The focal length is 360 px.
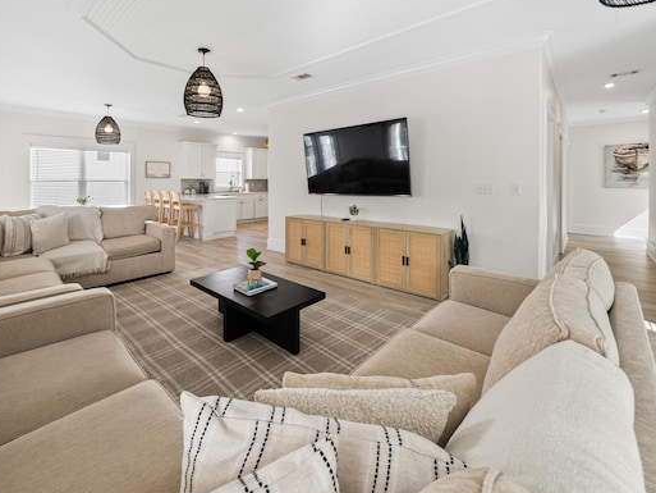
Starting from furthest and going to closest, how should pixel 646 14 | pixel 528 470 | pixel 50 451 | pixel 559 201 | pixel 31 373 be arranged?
pixel 559 201 → pixel 646 14 → pixel 31 373 → pixel 50 451 → pixel 528 470

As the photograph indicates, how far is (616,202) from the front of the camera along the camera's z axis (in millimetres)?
7604

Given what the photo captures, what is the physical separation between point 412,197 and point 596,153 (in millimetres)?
5713

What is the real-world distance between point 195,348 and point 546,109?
13.0ft

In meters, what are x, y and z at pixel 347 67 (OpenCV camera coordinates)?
(0.21, -2.05, 4.10)

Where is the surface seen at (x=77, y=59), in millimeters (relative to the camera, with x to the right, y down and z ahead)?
(-2752, -2046, 3760)

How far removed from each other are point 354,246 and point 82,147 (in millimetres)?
6114

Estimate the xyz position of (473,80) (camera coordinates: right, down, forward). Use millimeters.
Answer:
(1501, -1725, 3797)

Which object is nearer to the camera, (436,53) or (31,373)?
(31,373)

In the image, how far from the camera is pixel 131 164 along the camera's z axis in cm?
754

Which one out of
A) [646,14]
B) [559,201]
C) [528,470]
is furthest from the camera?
[559,201]

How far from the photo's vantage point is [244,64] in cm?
401

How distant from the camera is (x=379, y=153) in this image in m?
4.39

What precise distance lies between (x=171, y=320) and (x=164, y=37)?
2.61 m

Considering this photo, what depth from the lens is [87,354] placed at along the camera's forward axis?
1.51m

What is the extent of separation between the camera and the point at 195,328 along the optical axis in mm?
2894

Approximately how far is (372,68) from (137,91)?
3433 mm

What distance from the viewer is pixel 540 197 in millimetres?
3547

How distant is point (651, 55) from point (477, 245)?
2.64m

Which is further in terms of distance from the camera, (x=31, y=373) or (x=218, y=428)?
(x=31, y=373)

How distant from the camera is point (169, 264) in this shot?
4.50 metres

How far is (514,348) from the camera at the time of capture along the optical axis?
1045 millimetres

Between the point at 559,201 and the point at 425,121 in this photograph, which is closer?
the point at 425,121
